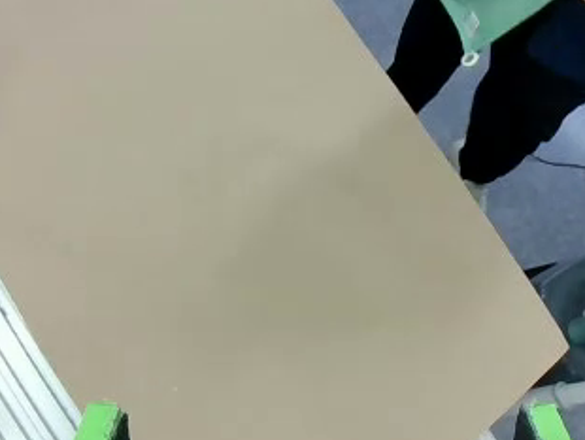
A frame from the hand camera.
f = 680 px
The range from the camera to pixel (384, 393) is 815 millimeters.
Along the camera's viewing axis, pixel (551, 48) is 1175 millimeters out.
The distance between the lens and pixel (144, 338) is 752 millimeters.
From the viewpoint of this photo, pixel (97, 329) is 740 millimeters away.
Measured from the camera, pixel (42, 34) is 832 millimeters away.
The distance from the camera to pixel (57, 152) is 791 millimeters.
Pixel (25, 374) is at a depth of 829 millimeters.
A string stretched from pixel (551, 48) to pixel (57, 152) would measure 883 millimeters.
